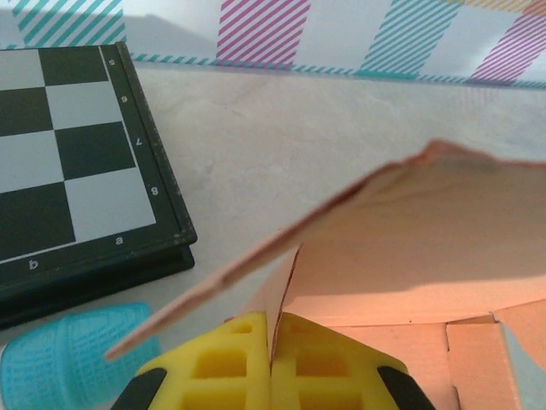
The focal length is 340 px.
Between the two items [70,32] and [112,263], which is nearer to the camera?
[112,263]

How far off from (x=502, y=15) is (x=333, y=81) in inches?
8.59

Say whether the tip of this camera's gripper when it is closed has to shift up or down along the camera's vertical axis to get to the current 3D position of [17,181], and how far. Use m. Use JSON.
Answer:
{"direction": "up", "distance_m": 0.049}

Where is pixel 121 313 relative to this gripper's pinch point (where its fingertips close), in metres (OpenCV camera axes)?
(-0.071, 0.016, 0.067)

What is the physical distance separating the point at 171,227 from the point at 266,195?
0.314 ft

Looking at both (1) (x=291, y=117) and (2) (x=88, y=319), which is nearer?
(2) (x=88, y=319)

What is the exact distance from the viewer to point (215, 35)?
0.33m

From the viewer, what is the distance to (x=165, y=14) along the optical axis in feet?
1.01

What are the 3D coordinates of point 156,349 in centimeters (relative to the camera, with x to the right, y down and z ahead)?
(-5.4, 6.9, 16.0)

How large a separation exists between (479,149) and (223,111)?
0.28 meters

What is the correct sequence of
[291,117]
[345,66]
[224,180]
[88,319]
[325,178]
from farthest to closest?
1. [345,66]
2. [291,117]
3. [325,178]
4. [224,180]
5. [88,319]

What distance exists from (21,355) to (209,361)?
11.9 cm

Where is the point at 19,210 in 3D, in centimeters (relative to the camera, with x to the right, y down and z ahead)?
(-13.0, 0.2, 17.3)

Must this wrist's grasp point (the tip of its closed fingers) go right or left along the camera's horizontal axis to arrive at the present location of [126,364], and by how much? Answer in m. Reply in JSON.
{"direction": "left", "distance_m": 0.065}

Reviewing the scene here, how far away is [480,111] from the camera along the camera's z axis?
1.324 ft

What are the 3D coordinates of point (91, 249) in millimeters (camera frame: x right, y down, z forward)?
(-91, 22, 171)

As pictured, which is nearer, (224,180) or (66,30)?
(224,180)

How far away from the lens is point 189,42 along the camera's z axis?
13.11 inches

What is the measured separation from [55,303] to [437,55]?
1.529 feet

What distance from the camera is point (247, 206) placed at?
256 mm

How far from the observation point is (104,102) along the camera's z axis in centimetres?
22.4

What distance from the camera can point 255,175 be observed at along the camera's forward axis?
273 mm

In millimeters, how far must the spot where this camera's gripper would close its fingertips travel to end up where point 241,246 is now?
145

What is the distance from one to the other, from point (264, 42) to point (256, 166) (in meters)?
0.16

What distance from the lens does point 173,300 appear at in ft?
0.67

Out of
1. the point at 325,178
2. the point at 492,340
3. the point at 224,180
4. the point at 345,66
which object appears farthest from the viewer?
the point at 345,66

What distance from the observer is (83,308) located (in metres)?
0.19
